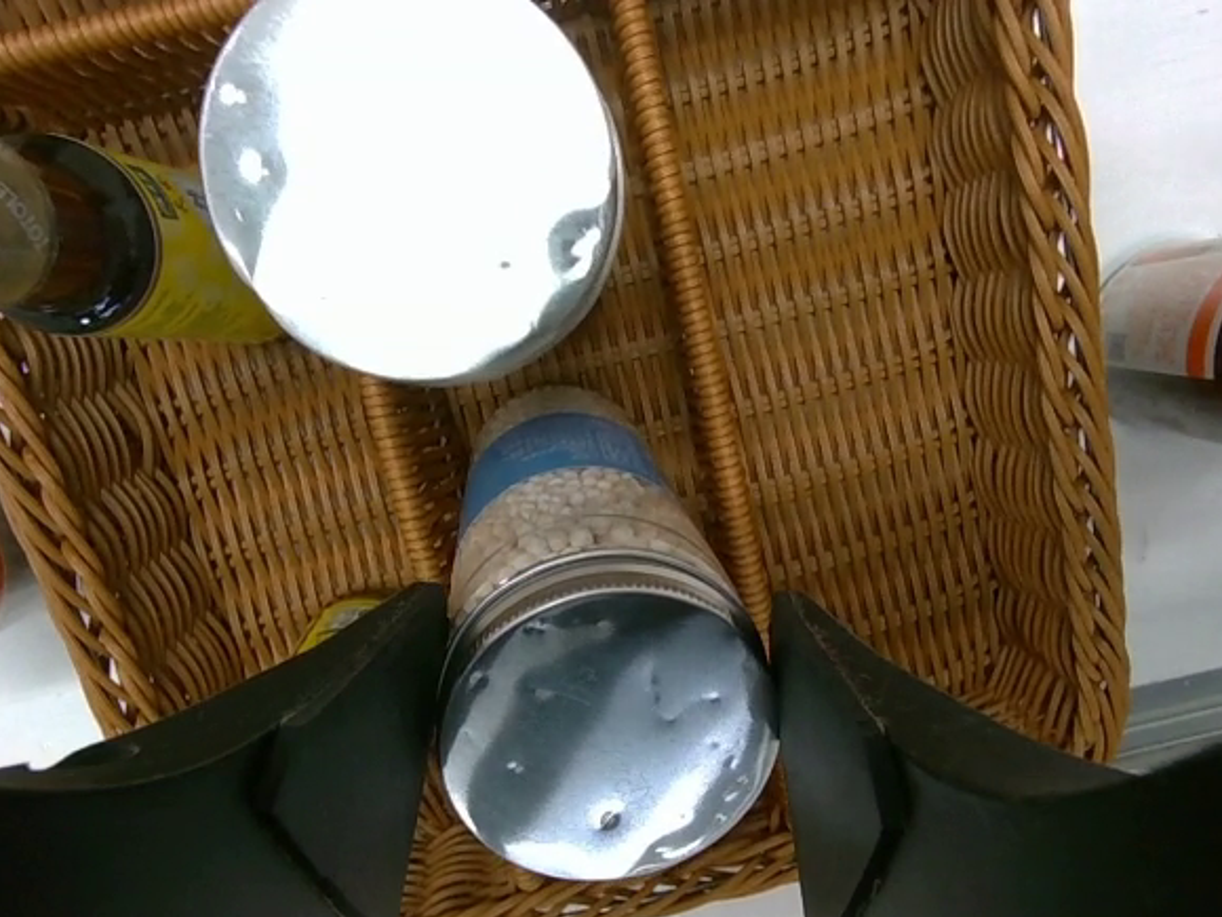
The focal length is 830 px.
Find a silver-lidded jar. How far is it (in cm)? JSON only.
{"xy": [411, 159], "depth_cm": 11.2}
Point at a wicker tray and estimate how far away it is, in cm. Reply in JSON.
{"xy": [843, 327], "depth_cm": 26.9}
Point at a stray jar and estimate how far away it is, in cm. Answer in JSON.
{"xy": [1212, 325], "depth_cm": 21.9}
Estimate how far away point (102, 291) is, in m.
0.15
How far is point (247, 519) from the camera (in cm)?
27.2
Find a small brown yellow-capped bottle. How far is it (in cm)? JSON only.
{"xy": [97, 243], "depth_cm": 14.4}
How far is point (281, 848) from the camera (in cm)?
6.4
